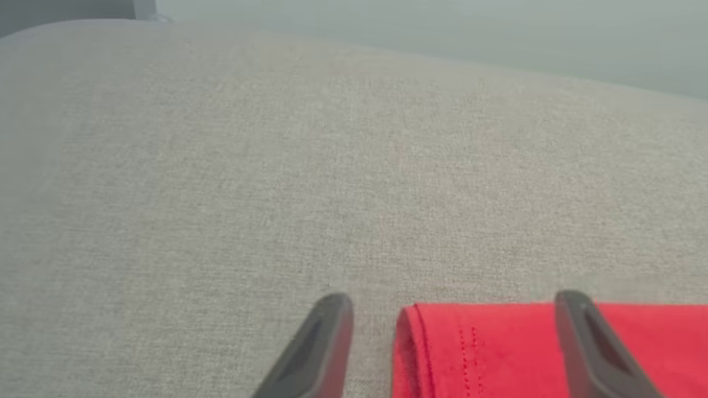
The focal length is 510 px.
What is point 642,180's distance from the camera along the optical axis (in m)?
0.279

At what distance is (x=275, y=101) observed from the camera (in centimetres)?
32.5

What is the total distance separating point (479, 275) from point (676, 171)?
0.172 m

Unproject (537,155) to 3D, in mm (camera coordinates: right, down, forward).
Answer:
(108, -27, 295)

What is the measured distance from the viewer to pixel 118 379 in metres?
0.177

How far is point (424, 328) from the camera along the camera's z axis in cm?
17.0

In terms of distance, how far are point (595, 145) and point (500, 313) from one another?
18.3 cm

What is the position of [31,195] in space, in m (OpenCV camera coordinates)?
(-0.136, 0.000, 0.249)

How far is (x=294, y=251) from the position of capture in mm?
222

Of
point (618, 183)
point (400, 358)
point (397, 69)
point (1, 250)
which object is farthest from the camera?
point (397, 69)

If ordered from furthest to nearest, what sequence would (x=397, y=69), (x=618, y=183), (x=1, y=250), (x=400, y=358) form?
(x=397, y=69)
(x=618, y=183)
(x=1, y=250)
(x=400, y=358)

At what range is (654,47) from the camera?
0.671m

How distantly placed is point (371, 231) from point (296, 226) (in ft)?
0.107

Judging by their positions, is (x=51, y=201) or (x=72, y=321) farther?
(x=51, y=201)

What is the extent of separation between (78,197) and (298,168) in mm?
94

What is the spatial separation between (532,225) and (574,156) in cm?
8.2

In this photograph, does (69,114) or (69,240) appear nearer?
(69,240)

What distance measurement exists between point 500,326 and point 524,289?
4.2 centimetres

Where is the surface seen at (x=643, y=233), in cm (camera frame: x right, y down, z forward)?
(14.8, 1.6, 24.1)

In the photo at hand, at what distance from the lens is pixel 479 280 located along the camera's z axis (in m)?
0.212

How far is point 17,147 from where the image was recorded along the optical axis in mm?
280

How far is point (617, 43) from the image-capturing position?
2.222 feet
